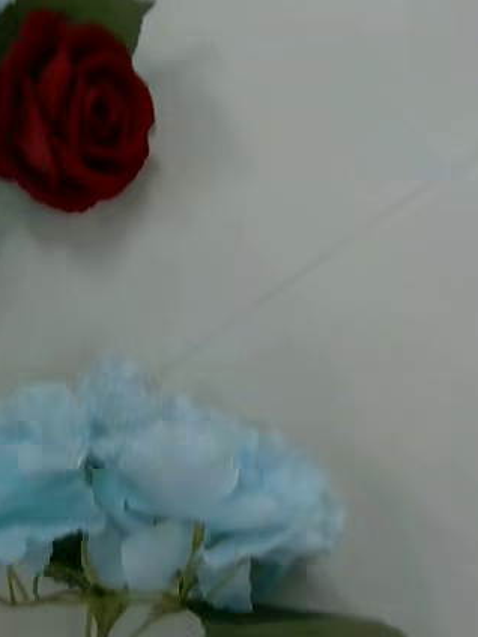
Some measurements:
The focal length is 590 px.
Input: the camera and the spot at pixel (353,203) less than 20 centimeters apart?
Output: no
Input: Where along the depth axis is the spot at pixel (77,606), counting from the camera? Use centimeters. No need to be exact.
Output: Approximately 26 centimeters.
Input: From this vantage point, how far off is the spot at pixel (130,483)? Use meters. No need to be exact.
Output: Somewhere near 0.18 meters.
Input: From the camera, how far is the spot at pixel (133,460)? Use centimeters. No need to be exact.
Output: Approximately 18 centimeters.
